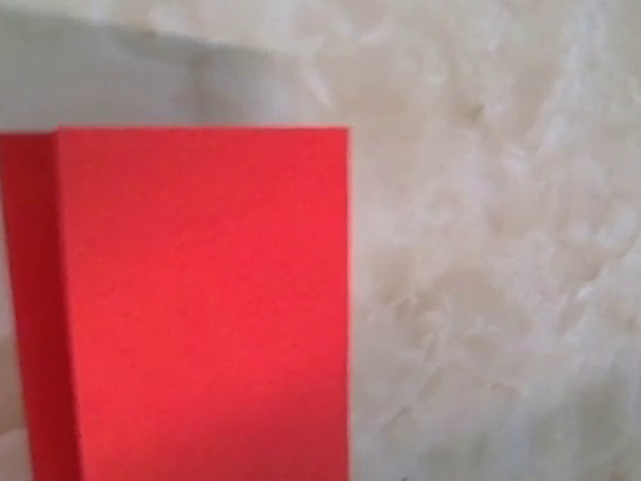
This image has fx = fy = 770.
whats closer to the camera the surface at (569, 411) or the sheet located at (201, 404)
the sheet located at (201, 404)
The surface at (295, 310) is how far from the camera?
19.5 centimeters
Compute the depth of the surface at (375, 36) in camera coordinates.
28.4 centimeters
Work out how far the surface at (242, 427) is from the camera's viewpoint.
18.5 centimeters
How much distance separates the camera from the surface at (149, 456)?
16.6 centimeters
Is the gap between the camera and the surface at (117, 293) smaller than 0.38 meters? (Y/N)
Y
